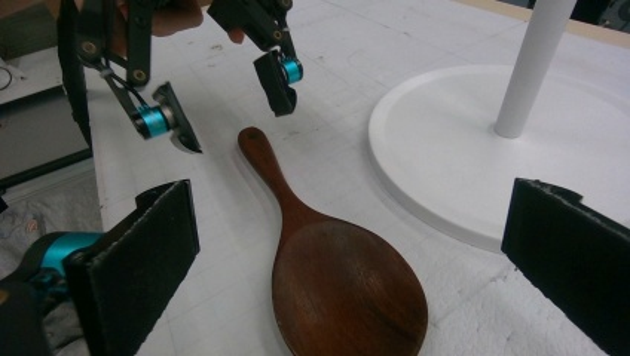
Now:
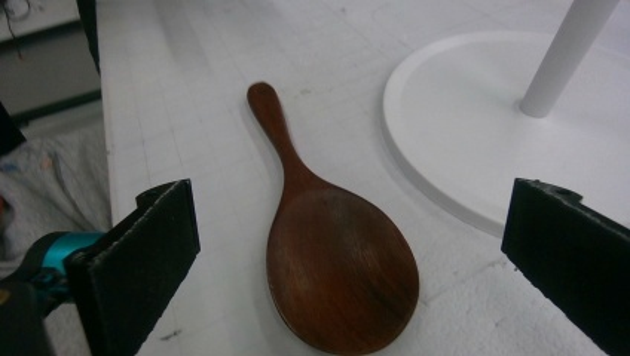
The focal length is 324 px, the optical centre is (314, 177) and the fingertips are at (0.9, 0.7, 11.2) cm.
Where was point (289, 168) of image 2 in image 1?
[286, 204]
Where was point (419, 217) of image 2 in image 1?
[417, 240]
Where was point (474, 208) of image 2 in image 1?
[468, 226]
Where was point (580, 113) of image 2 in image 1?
[548, 131]
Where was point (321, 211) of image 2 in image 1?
[322, 243]
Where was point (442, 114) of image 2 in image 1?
[425, 142]
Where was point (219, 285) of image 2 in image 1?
[225, 329]
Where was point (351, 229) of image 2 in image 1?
[353, 258]
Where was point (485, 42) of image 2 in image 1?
[454, 76]
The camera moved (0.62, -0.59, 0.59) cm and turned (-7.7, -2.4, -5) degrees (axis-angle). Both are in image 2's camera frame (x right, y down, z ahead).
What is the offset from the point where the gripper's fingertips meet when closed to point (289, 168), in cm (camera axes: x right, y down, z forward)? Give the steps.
In image 1: (286, 204)
Lens distortion: small
With the camera's turn undone = (286, 204) rotated by (7.7, 2.4, 5) degrees = (299, 158)
Parallax in x = 299 − 289 = 10 px
Pixels from centre = 299 − 314 = -15 px
Depth = (focal length × move right − pixels from centre × move ahead) ÷ parallax = (324 × 0.62 − (-15) × 0.59) ÷ 10 = (200.88 − (-8.85)) ÷ 10 = 209.73 ÷ 10 = 21.0 cm
Right of the camera = (x − centre x) × depth ÷ focal length = (289 − 314) × 21.0 ÷ 324 = -1.6 cm
Down from the camera = (y − centre y) × depth ÷ focal length = (168 − 177) × 21.0 ÷ 324 = -0.6 cm
From the fingertips = (right, down, depth) − fingertips = (-1.6, -0.6, 21.0) − (0.9, 0.7, 11.2) = (-2.5, -1.3, 9.8) cm
Is that point where the fingertips would close? no
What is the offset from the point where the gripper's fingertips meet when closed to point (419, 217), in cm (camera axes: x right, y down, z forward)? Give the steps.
In image 1: (417, 240)
Lens distortion: small
With the camera's turn undone = (417, 240) rotated by (7.7, 2.4, 5) degrees = (426, 206)
Parallax in y = 206 − 217 = -11 px
Pixels from centre = 206 − 177 = 29 px
Depth = (focal length × move down − pixels from centre × move ahead) ÷ parallax = (324 × (-0.59) − 29 × 0.59) ÷ (-11) = (-191.16 − 17.11) ÷ (-11) = -208.27 ÷ (-11) = 18.9 cm
Right of the camera = (x − centre x) × depth ÷ focal length = (419 − 314) × 18.9 ÷ 324 = 6.1 cm
Down from the camera = (y − centre y) × depth ÷ focal length = (217 − 177) × 18.9 ÷ 324 = 2.3 cm
From the fingertips = (right, down, depth) − fingertips = (6.1, 2.3, 18.9) − (0.9, 0.7, 11.2) = (5.2, 1.6, 7.7) cm
Is that point where the fingertips would close? no
